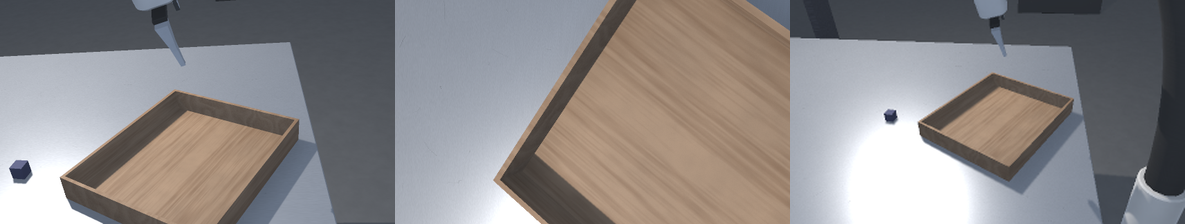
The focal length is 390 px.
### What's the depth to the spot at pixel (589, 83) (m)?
It's roughly 0.36 metres from the lens.

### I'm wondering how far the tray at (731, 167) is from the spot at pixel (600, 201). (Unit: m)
It's about 0.13 metres.

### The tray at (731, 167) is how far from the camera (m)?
I'd estimate 0.32 metres.

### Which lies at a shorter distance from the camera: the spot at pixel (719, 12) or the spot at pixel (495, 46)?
The spot at pixel (719, 12), it seems.

